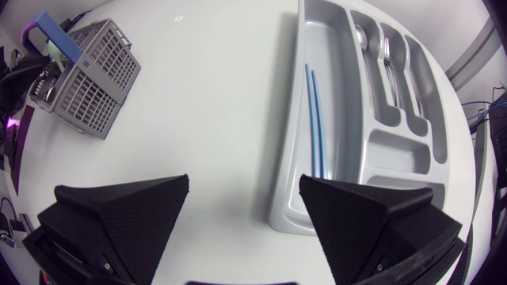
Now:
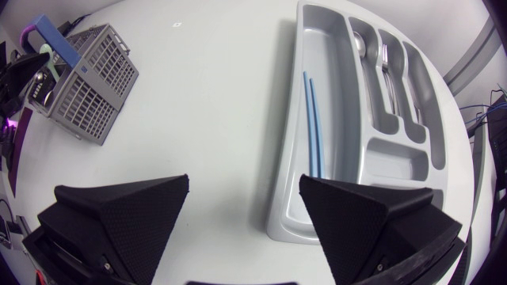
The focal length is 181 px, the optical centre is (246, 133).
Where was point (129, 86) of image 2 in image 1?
[131, 80]
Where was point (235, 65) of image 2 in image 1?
[237, 58]
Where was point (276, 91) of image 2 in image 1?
[277, 84]
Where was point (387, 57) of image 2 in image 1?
[389, 50]
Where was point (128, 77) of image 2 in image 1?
[130, 71]
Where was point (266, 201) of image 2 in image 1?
[268, 194]
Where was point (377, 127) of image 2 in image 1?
[379, 119]
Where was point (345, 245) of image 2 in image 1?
on the gripper
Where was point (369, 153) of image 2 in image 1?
[371, 145]
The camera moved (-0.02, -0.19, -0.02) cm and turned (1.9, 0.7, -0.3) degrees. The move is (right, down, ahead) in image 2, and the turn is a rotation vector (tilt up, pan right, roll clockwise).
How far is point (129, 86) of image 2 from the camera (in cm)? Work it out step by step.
Same point in image 1: (131, 80)
Lens distortion: too large to triangulate
Estimated depth ≈ 24.5 cm
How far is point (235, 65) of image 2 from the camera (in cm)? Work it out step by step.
Same point in image 1: (237, 58)
Lens distortion: too large to triangulate
Estimated depth ≈ 25.9 cm
